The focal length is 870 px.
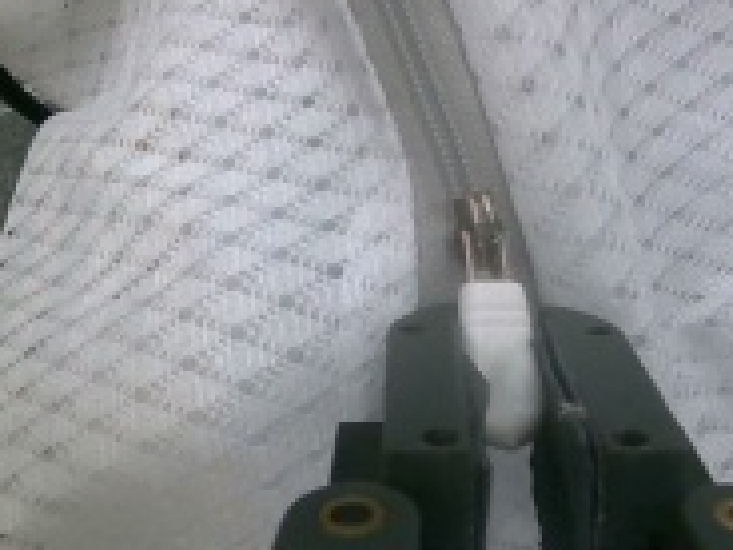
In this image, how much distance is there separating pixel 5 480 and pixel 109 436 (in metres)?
0.01

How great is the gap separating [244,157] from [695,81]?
72 millimetres

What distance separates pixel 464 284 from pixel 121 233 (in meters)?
0.05

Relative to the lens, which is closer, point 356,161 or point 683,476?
point 683,476

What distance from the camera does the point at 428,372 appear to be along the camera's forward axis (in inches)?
3.52

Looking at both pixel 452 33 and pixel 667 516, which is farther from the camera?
pixel 452 33

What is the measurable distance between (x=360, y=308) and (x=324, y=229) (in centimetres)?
1.2

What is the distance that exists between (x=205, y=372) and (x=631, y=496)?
5.7cm

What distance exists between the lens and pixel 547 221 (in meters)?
0.12

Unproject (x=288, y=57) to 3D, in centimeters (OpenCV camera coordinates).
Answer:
(-1.0, -3.0, 12.2)

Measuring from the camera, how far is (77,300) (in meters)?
0.12

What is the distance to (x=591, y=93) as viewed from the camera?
0.401ft

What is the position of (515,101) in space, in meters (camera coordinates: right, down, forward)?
(0.020, -0.023, 0.113)

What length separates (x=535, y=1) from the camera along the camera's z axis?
114 millimetres

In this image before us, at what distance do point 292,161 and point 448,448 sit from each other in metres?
0.06

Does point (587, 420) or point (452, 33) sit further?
point (452, 33)

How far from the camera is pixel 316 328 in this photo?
111 millimetres

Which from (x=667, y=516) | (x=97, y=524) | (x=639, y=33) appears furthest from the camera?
(x=639, y=33)

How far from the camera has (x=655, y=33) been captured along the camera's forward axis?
132 mm

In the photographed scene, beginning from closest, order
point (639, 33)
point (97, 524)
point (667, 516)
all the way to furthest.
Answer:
point (667, 516)
point (97, 524)
point (639, 33)

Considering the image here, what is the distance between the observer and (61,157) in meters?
0.14

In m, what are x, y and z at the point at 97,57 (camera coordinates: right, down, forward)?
(-0.044, -0.035, 0.147)

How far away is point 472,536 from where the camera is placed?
3.04 inches
